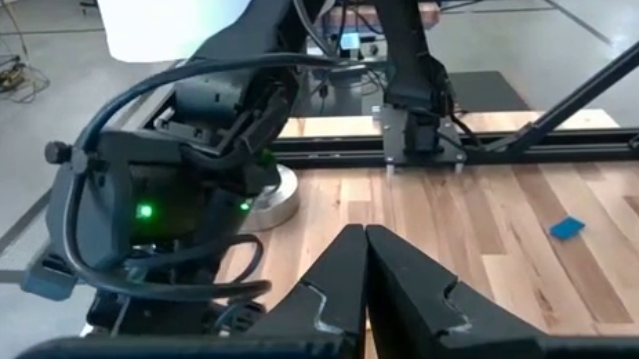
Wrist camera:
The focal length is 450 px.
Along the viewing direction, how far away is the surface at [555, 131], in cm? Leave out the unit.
72.9
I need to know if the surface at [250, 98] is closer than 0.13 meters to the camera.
No
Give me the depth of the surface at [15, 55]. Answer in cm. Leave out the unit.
382.4
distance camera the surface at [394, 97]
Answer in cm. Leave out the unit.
68.1
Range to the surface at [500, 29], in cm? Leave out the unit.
386.3
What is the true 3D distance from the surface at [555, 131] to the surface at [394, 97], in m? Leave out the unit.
0.287
